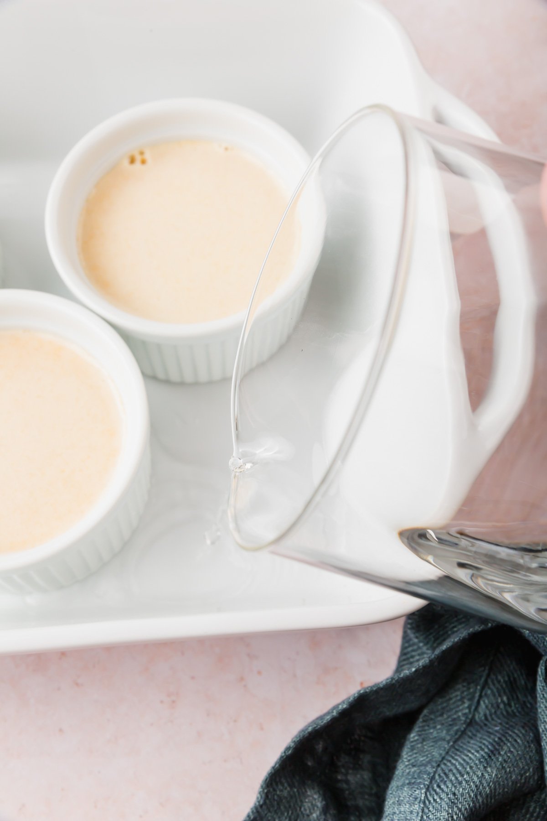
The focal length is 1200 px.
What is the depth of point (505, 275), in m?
0.282
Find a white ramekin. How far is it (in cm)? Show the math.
Pixel: (171, 125)
Edge pixels: (151, 102), (220, 378)
Apparent size = √((220 - 151)² + (378 - 102)²) = 284 px
Real size ≈ 9.3 cm
Distance from the camera = focal length × real size / apparent size = 1200 × 9.3 / 284 = 39.3 cm
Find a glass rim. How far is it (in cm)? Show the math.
Pixel: (385, 327)
Edge pixels: (267, 547), (399, 113)
Apparent size = √((399 - 267)² + (547 - 113)²) = 454 px
Real size ≈ 9.6 cm
Distance from the camera = focal length × real size / apparent size = 1200 × 9.6 / 454 = 25.4 cm
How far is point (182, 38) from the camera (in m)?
0.394
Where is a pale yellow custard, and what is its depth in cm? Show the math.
Pixel: (184, 231)
Edge pixels: (78, 245), (296, 218)
Apparent size = √((296 - 78)² + (245 - 218)²) = 220 px
Real size ≈ 7.3 cm
Distance from the camera = focal length × real size / apparent size = 1200 × 7.3 / 220 = 39.8 cm
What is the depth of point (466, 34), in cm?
47.2
